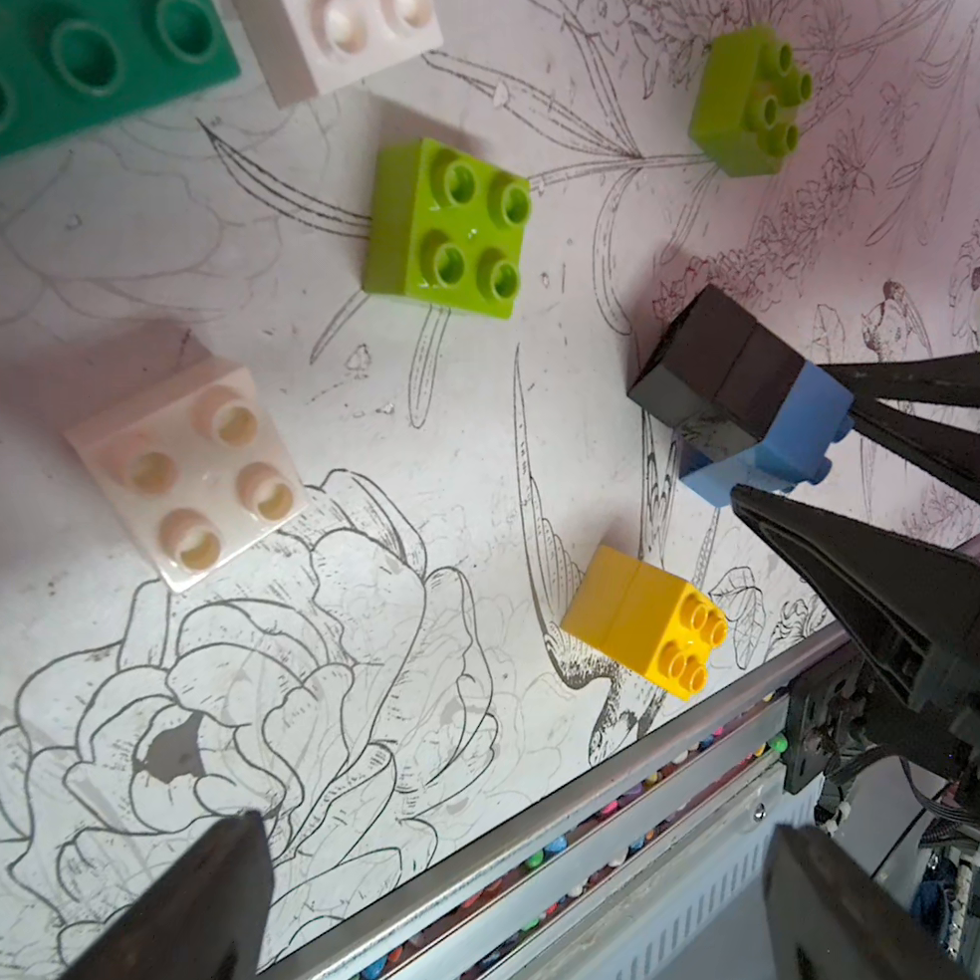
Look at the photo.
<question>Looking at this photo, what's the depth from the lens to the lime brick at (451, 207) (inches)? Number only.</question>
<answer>6</answer>
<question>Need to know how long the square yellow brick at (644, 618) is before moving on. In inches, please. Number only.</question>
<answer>2</answer>
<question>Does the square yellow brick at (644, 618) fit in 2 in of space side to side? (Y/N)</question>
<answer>Y</answer>
